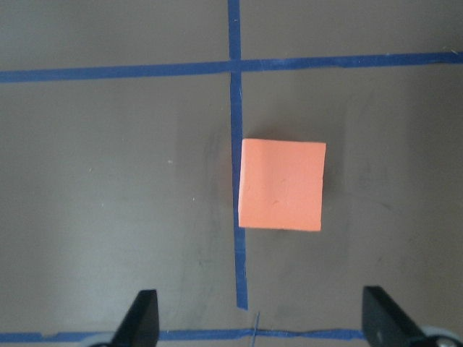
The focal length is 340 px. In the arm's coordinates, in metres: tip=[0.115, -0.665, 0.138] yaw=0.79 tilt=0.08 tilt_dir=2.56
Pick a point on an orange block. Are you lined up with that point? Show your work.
Orange block: at (282, 171)
Going straight down, the gripper lands at: (250, 234)
Offset right in the image ≈ 0.023 m
Offset up in the image ≈ 0.058 m
Image right, in the arm's axes = (cos(yaw), sin(yaw)) = (cos(0.79), sin(0.79)) = (0.704, 0.710)
Image up, in the arm's axes = (-sin(yaw), cos(yaw)) = (-0.710, 0.704)
Move = offset right * image right + offset up * image up = 0.023 * (0.704, 0.710) + 0.058 * (-0.710, 0.704) = (-0.025, 0.057) m
Target = tip + move = (0.115, -0.665) + (-0.025, 0.057) = (0.090, -0.608) m
Length of the move = sqrt((-0.025)^2 + 0.057^2) = 0.062 m
Lined up (within 0.02 m)? 0.062 >= 0.02, so no
